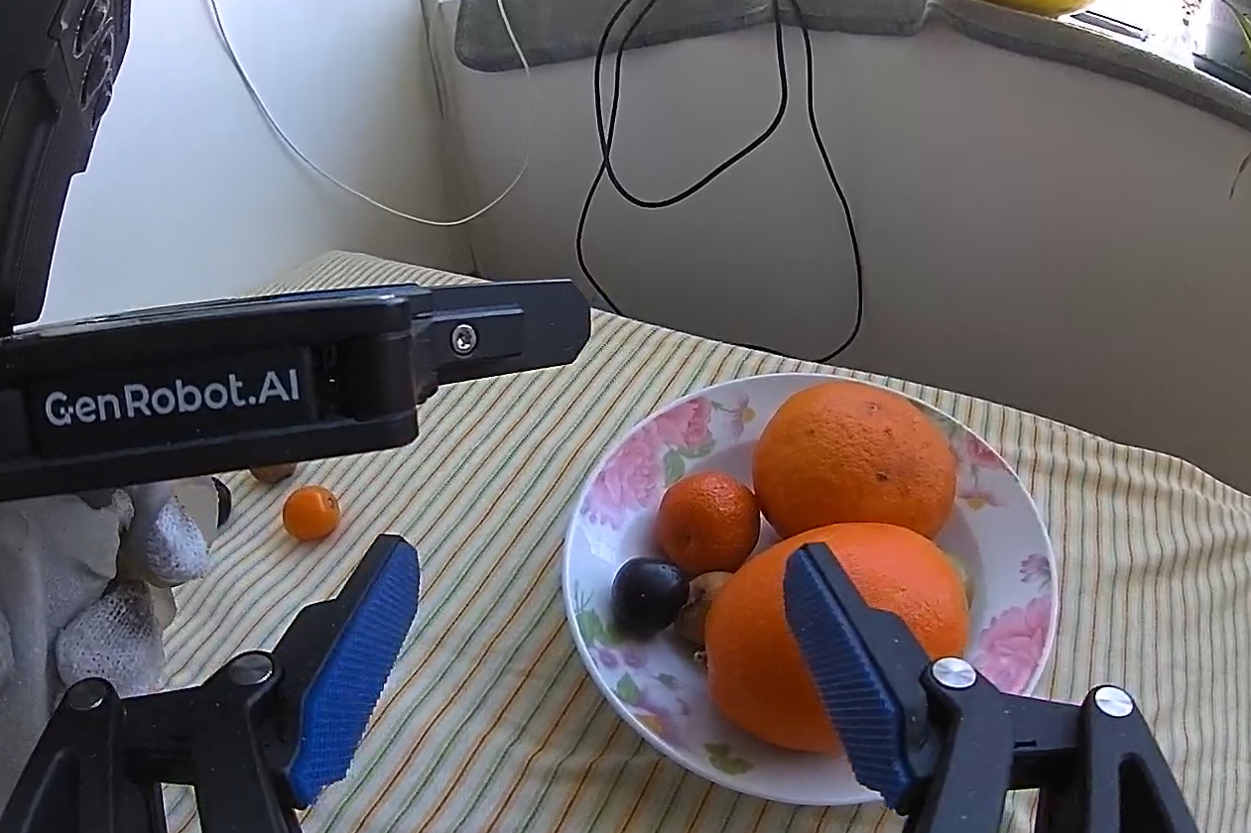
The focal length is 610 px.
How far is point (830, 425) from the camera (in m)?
0.188
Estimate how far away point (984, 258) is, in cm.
38.7
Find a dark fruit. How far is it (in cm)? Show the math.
Location: (650, 588)
Edges: (612, 597), (688, 597)
Apparent span = 688 - 612 = 76 px
Physical span ≈ 2.4 cm
Depth = focal length * physical span / apparent span = 610 * 2.4 / 76 = 19.3 cm
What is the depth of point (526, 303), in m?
0.131
